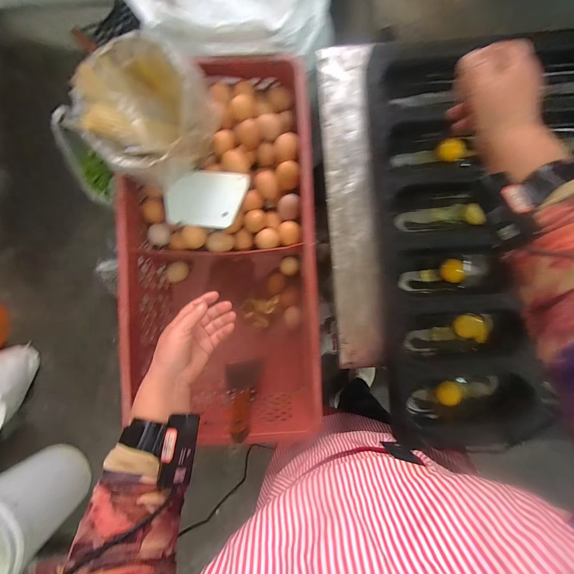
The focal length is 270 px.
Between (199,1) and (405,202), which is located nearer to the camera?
(405,202)

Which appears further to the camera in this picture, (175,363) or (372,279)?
(372,279)

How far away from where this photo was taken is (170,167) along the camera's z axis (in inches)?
16.12

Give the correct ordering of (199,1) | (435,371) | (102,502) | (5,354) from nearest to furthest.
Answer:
1. (102,502)
2. (435,371)
3. (199,1)
4. (5,354)

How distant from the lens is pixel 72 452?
1.08 m

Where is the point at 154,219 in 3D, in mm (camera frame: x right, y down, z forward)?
(-253, -130, 521)

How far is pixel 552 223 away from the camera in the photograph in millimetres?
237

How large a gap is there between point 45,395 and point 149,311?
3.700 ft

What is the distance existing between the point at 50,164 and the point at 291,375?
152.8cm

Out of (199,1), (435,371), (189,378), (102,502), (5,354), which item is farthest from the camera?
(5,354)

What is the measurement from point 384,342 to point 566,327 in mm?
230

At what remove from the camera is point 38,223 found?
133.4 centimetres

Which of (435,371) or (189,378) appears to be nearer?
(189,378)

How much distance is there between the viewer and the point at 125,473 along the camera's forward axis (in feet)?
0.93

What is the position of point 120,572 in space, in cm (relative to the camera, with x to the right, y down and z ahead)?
(-15.0, 25.8, 24.6)

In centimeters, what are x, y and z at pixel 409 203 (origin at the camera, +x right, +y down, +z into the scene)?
(19.0, -13.0, 42.3)

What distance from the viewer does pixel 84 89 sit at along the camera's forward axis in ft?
1.26

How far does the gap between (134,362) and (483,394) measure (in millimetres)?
567

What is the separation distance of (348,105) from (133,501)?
605 millimetres

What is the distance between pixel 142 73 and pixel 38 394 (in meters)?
1.37

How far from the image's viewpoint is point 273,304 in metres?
0.59

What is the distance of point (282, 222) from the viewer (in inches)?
20.60

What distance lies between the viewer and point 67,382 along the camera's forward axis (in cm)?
129.6
